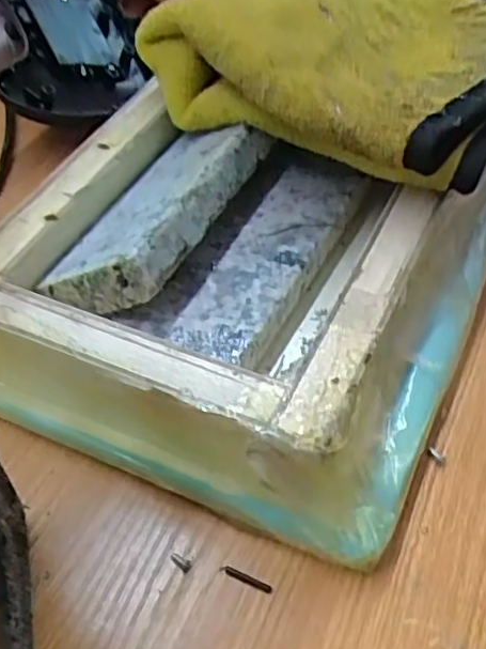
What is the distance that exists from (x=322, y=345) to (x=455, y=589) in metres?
0.081

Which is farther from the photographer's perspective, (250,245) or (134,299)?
(250,245)

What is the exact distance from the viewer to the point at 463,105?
9.54 inches

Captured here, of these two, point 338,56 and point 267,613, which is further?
point 338,56

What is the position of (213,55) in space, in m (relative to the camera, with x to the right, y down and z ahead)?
(-0.011, -0.095, 0.253)

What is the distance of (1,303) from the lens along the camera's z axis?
208 mm

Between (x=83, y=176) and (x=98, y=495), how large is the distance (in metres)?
0.120

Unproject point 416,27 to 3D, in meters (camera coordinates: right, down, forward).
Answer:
(0.073, -0.123, 0.302)

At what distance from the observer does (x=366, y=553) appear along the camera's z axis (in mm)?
181

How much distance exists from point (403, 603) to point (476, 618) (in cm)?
2.1

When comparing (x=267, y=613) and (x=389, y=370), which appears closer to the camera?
(x=267, y=613)

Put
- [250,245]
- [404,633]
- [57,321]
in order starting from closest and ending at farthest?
[404,633]
[57,321]
[250,245]

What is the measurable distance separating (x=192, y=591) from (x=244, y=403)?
5.8cm

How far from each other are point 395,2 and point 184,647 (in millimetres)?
276

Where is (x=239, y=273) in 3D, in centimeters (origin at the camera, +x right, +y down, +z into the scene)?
(-0.1, -1.8, 24.0)

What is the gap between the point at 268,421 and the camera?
0.581 feet

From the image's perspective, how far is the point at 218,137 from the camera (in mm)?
264

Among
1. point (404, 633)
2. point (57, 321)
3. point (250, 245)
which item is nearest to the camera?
point (404, 633)

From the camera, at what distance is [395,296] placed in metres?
0.210

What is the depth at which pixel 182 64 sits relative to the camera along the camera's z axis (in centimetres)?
26.9

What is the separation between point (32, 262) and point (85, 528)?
0.300ft

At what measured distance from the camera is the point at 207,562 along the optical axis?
0.190m

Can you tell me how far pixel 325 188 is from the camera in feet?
0.900
